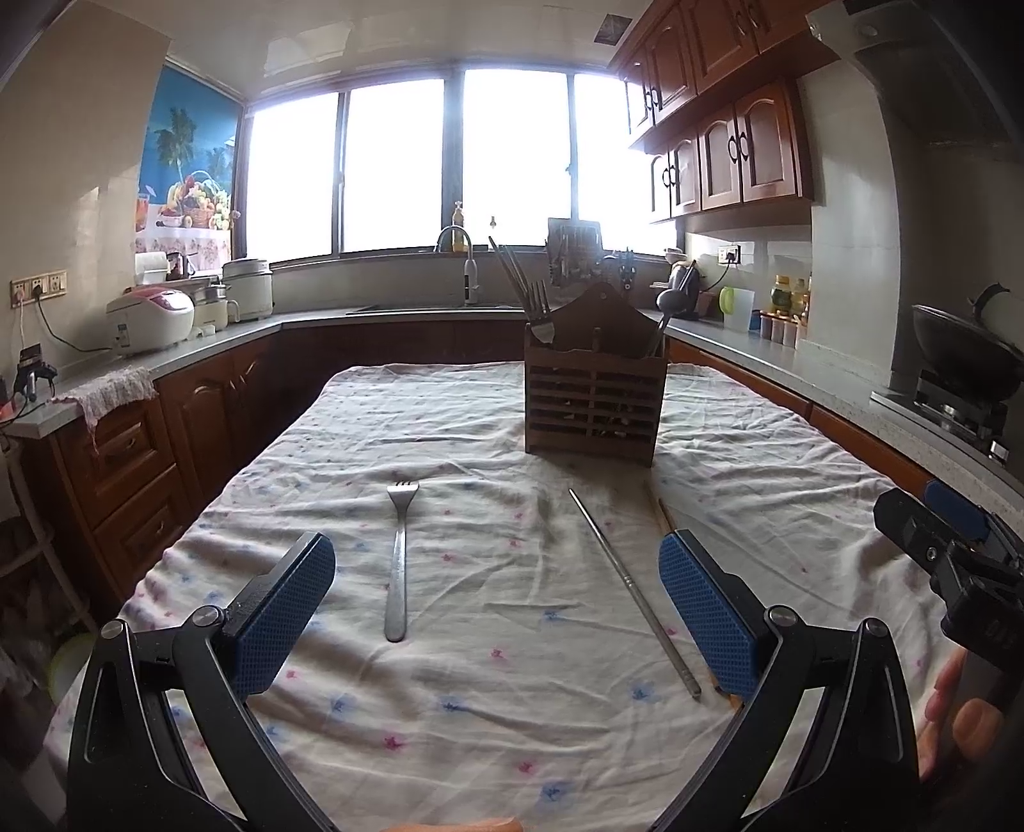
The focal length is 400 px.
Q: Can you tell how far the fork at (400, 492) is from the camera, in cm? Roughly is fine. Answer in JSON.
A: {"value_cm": 33}
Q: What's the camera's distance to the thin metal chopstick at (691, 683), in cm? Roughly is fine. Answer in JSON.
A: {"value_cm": 16}
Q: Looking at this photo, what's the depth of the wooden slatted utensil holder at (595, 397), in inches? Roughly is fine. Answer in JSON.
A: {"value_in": 15}
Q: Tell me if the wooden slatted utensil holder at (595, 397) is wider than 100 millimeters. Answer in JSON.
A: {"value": true}
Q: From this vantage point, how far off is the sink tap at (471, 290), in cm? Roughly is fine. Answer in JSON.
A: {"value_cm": 176}
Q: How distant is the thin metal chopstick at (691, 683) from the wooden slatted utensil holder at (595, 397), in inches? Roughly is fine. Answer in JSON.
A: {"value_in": 11}
